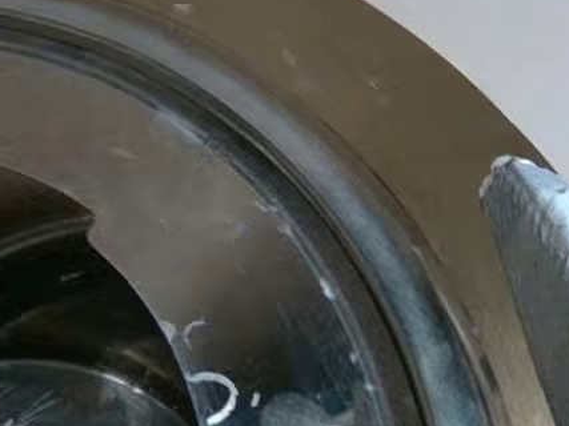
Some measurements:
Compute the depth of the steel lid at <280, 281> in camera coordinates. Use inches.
The depth is 6.7 inches.
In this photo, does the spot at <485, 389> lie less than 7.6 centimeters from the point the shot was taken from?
no
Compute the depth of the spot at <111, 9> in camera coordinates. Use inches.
It's roughly 7.8 inches from the lens.
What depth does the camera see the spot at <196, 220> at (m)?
The depth is 0.177 meters.
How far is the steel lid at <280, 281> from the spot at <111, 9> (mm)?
Looks like 76 millimeters.
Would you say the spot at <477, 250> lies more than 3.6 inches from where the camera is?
yes
